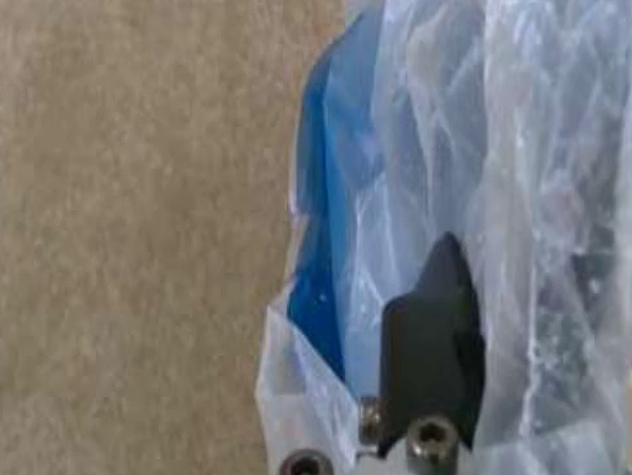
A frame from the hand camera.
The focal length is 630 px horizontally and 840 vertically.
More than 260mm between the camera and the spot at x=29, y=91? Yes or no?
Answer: yes
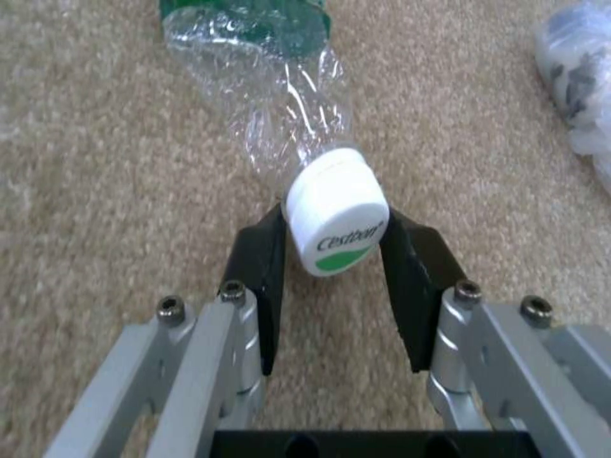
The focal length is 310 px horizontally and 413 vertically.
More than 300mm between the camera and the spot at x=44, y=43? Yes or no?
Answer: no
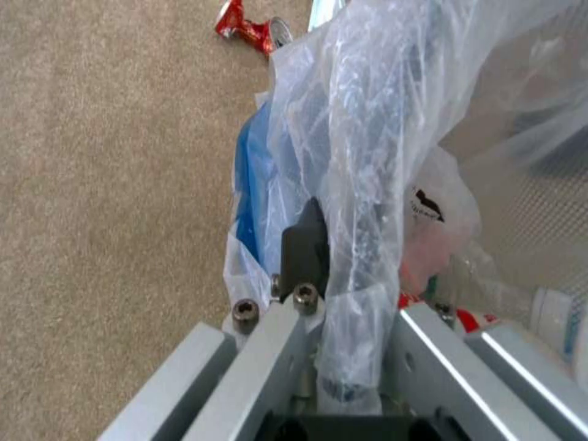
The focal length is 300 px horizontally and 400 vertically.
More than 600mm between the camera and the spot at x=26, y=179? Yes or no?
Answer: no
